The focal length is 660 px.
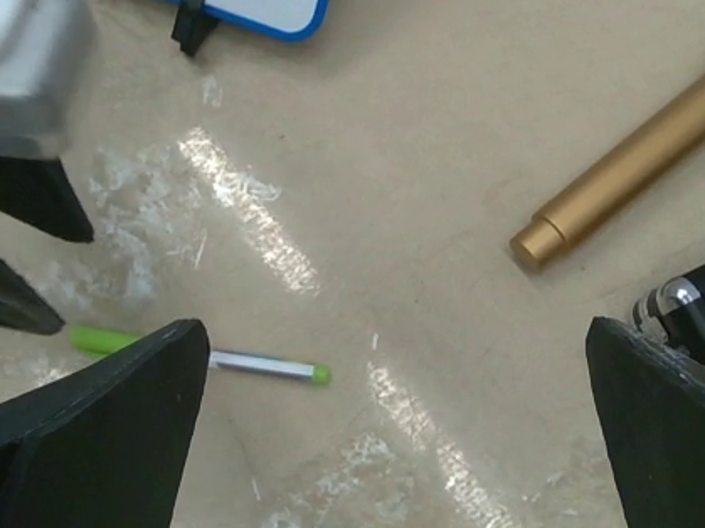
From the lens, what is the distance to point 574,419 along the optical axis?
355 mm

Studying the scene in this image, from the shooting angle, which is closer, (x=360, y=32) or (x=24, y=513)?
(x=24, y=513)

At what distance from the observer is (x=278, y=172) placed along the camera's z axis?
1.335 feet

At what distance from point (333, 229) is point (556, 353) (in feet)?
0.48

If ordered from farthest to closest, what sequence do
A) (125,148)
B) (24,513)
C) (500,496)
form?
(125,148), (500,496), (24,513)

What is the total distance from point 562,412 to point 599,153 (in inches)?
6.43

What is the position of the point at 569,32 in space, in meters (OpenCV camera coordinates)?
(0.146, -0.156, 0.433)

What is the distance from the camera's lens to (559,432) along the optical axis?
35.4cm

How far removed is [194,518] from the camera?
0.35 m

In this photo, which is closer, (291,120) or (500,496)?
(500,496)

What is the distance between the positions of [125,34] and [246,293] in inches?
7.78

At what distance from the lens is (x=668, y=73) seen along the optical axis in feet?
1.38

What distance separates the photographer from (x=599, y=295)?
0.38 meters

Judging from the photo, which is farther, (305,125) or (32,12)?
(305,125)

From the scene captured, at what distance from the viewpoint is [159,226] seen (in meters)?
0.40

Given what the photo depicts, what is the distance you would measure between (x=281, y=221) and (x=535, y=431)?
0.19 m

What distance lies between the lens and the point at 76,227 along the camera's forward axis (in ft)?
0.96

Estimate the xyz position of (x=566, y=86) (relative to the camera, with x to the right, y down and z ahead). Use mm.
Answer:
(139, -116, 420)

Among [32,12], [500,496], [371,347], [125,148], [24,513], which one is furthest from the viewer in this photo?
[125,148]

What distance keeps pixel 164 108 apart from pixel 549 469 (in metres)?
0.31

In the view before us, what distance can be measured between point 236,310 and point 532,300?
16.9cm

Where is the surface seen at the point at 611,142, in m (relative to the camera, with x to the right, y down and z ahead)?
(0.164, -0.077, 0.407)

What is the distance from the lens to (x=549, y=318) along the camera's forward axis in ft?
1.22
